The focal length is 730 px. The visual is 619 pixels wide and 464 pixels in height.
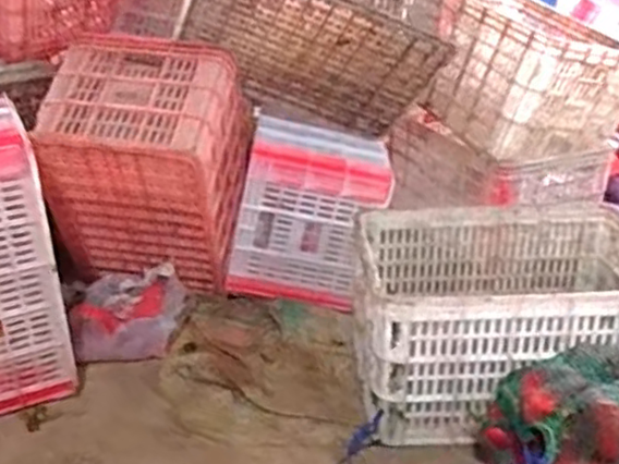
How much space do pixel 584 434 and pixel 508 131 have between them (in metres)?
0.801

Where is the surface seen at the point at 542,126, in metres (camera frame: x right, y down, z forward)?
(0.489, -0.221, 1.566)

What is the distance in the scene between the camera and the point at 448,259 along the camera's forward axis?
142.9cm

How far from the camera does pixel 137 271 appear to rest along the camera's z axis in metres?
1.565

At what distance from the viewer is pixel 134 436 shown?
124.0 centimetres

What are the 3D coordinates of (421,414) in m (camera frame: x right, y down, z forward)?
(0.180, 0.294, 1.185)

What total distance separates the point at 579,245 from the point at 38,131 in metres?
1.022

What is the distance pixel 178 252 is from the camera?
1.485 m

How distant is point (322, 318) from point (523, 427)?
1.912 feet

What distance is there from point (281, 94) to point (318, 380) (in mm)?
579

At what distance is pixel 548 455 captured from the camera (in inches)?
36.59

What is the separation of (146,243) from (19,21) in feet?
1.849

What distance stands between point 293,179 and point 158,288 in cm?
33.2

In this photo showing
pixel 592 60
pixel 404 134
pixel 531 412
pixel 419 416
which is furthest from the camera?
pixel 404 134

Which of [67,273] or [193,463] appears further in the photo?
[67,273]

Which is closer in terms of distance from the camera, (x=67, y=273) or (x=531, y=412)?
(x=531, y=412)

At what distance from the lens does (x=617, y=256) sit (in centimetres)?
141.4

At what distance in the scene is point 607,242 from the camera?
1403mm

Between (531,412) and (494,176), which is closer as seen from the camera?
(531,412)

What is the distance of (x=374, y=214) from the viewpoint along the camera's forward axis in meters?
1.383

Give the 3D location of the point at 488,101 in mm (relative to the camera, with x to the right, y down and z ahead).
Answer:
(384, -280, 1592)

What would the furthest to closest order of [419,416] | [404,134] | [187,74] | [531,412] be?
[404,134]
[187,74]
[419,416]
[531,412]

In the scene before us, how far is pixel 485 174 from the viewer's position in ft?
5.357
